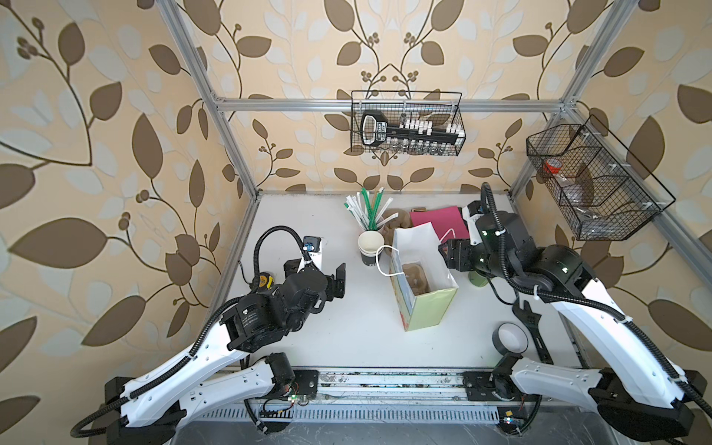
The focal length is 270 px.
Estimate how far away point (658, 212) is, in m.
0.61
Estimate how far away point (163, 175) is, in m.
0.72
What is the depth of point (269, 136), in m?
1.05
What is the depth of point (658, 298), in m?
0.65
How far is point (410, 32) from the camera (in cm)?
78.4
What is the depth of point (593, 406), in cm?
47.2
